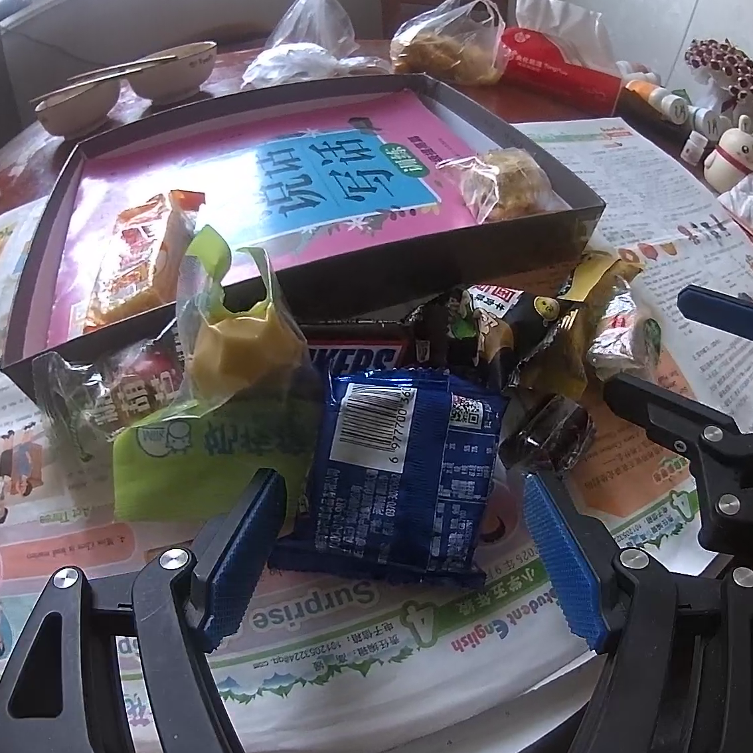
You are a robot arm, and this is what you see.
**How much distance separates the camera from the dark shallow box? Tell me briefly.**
That's 0.163 metres.

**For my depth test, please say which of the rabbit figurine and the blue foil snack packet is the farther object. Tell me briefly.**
The rabbit figurine is more distant.

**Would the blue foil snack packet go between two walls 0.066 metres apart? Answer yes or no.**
yes

